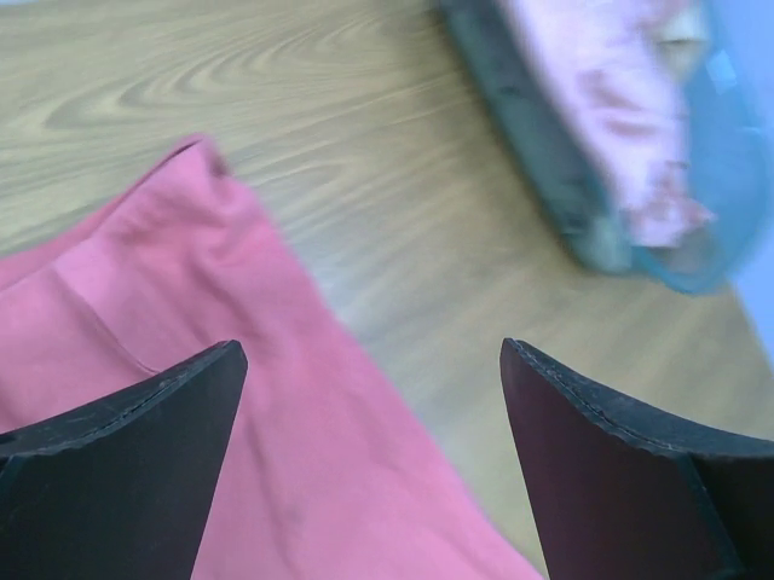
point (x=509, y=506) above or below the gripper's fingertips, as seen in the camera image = below
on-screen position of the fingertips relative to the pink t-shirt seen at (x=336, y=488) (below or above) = above
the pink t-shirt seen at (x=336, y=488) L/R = left
